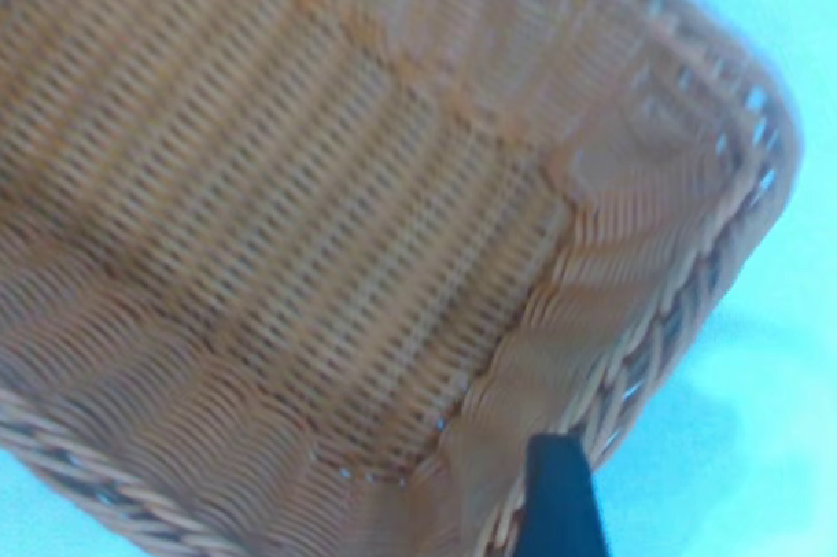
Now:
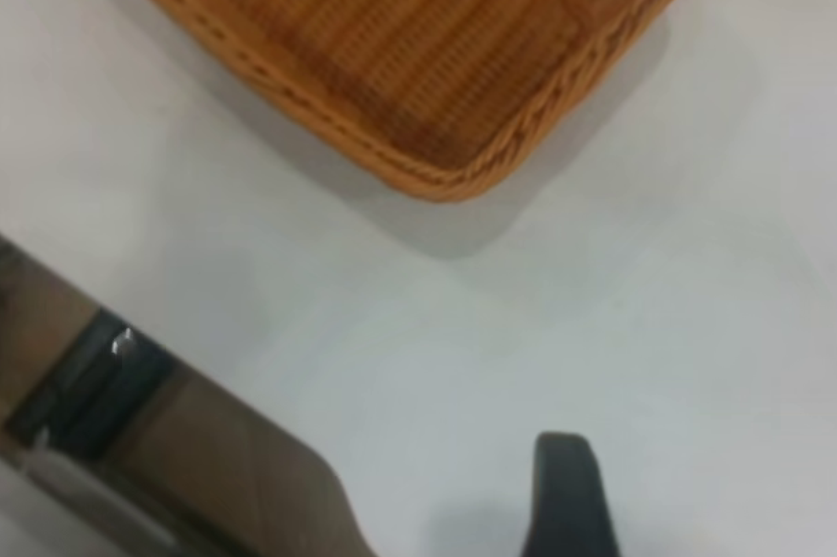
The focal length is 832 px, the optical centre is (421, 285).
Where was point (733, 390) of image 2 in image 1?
out of view
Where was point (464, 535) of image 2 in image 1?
out of view
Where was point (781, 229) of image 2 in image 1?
out of view
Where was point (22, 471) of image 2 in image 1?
out of view
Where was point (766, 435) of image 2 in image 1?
out of view
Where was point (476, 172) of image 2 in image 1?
out of view
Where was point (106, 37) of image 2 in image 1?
out of view
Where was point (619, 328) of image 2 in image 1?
out of view
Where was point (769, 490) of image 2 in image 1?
out of view
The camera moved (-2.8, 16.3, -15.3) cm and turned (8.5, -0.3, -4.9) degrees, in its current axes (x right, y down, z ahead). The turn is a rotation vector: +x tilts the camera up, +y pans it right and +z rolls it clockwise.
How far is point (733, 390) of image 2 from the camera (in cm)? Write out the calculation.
Same point in image 1: out of view, so can't triangulate
Depth ≈ 42.5 cm
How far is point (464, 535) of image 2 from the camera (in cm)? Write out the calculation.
Same point in image 1: out of view, so can't triangulate
Depth ≈ 40.8 cm
